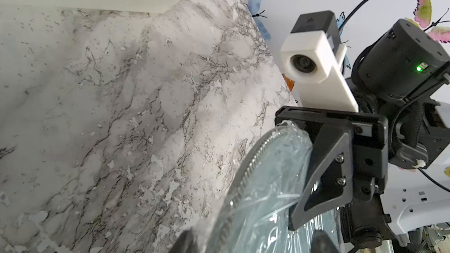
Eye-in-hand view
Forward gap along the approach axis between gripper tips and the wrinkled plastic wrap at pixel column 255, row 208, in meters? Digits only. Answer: 0.012
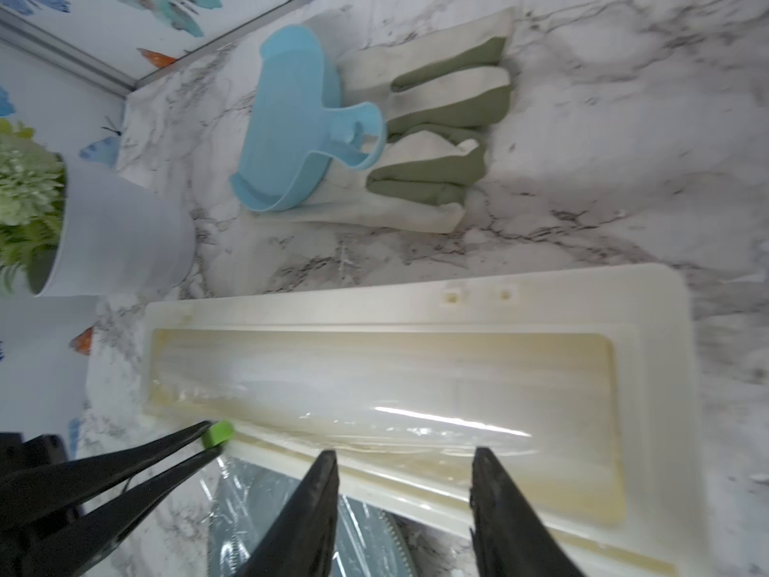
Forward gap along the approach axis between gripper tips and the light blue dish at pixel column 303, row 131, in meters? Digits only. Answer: 0.241
